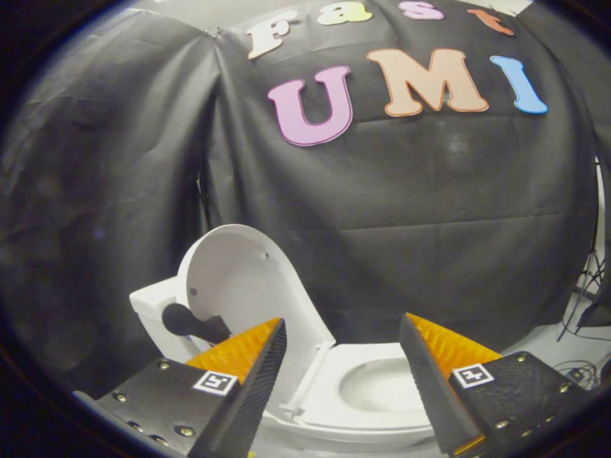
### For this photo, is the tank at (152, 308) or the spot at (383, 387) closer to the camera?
Pretty sure it's the tank.

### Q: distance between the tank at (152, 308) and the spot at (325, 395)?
approx 0.378 m

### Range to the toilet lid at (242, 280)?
Around 0.436 m.

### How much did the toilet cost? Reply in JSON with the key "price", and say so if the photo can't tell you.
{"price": "can't tell from the photo"}

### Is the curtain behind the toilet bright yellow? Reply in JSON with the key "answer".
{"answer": "no"}

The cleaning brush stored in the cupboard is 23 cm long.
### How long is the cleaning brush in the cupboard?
23 cm

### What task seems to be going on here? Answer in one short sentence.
A gripper seems to be approaching a toilet, perhaps to move its lid.

